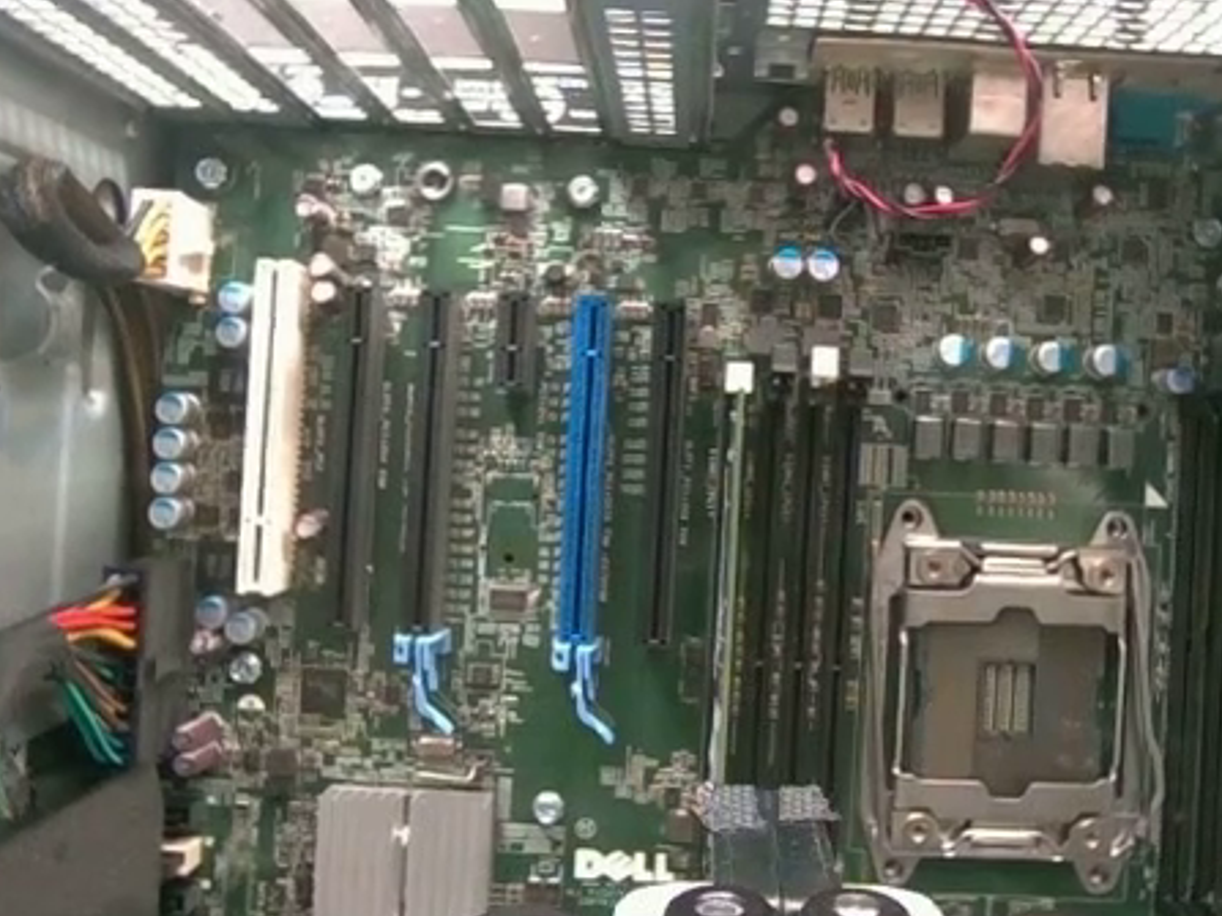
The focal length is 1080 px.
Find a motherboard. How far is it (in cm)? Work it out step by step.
Location: (608, 485)
Edges: (202, 574), (1180, 554)
Span in the image = sqrt((1180 - 202)**2 + (574 - 554)**2) = 978 px
True span ~ 26.2 cm
Depth = focal length * true span / span in the image = 1080 * 26.2 / 978 = 28.9 cm
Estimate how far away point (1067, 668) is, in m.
0.288
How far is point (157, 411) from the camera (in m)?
0.285
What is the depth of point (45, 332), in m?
0.239
